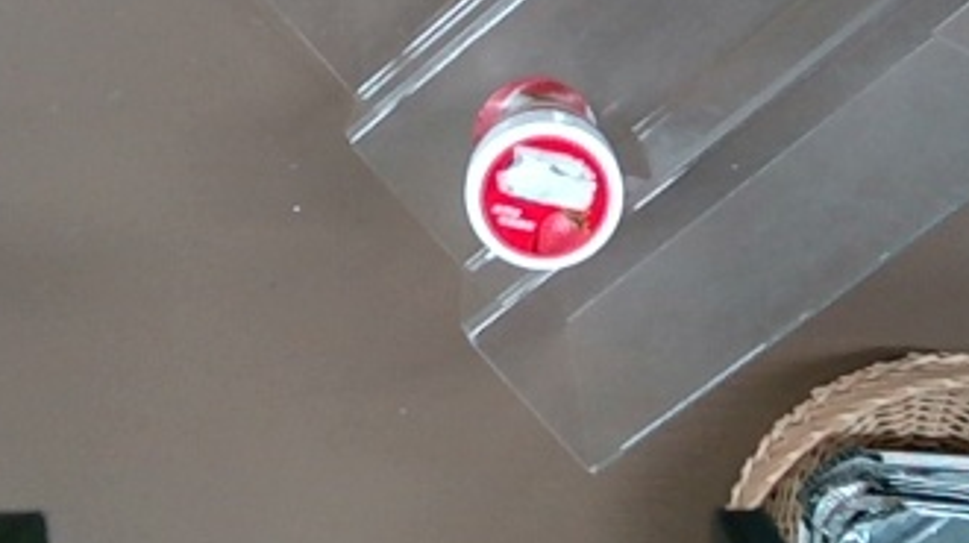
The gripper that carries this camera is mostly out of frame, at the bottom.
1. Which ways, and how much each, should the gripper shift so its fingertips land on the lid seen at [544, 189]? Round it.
Right by 0.04 m / up by 0.00 m / forward by 0.24 m
